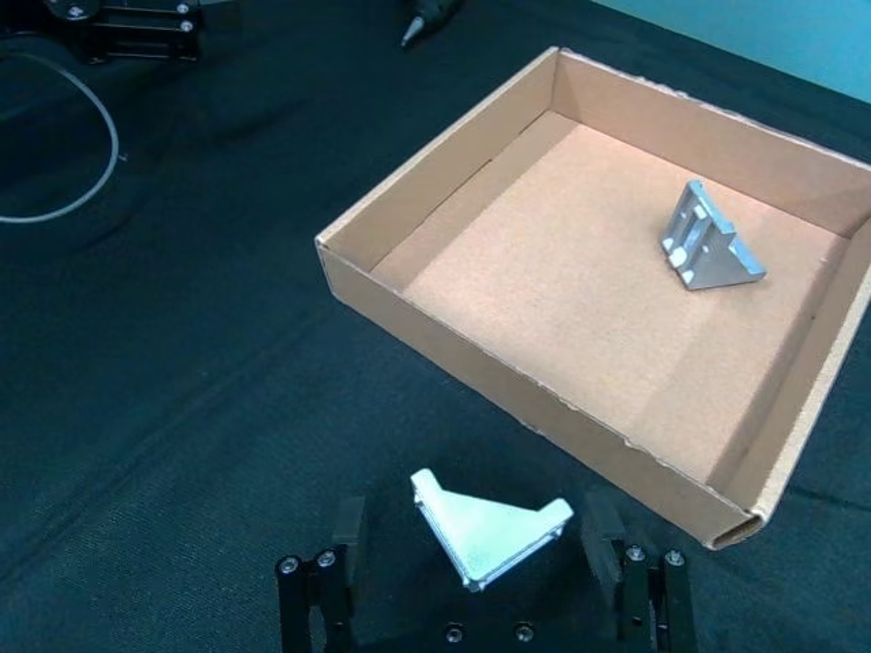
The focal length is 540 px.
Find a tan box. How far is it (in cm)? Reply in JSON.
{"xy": [506, 255], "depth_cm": 28.0}
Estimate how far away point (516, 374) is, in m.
0.20
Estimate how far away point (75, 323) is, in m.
0.26
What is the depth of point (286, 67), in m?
0.39
